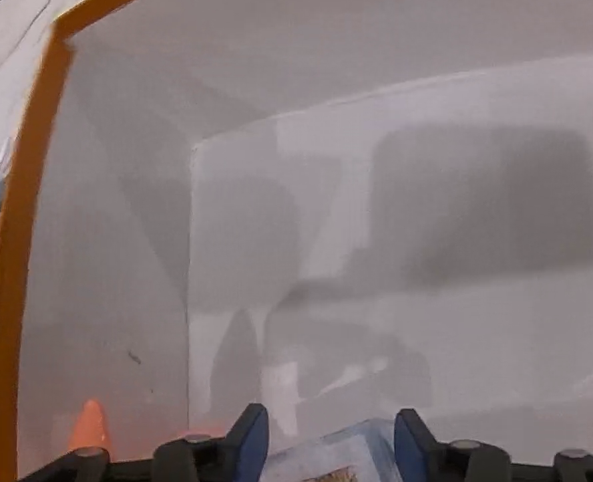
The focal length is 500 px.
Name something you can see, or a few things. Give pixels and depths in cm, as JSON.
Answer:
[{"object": "orange box", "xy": [28, 187], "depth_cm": 16.6}]

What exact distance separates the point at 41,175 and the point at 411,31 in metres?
0.157

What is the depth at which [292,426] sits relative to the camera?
0.205m

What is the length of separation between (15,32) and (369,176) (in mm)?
486

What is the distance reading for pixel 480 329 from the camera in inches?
7.39

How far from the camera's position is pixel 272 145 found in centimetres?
25.4

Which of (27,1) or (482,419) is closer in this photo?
(482,419)

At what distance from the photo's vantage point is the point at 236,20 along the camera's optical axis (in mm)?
184

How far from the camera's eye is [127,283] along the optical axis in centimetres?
21.0

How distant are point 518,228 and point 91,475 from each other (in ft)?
0.593

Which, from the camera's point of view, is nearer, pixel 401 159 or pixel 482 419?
pixel 482 419

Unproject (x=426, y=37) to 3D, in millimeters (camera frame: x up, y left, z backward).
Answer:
(88, -53, -196)

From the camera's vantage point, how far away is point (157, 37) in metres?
0.186

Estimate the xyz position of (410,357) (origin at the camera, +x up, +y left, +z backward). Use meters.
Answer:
(-0.047, -0.046, -0.195)

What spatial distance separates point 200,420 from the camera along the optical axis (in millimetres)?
223

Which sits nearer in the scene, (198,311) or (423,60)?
(423,60)

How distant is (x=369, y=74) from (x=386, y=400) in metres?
0.144

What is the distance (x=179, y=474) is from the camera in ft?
0.260
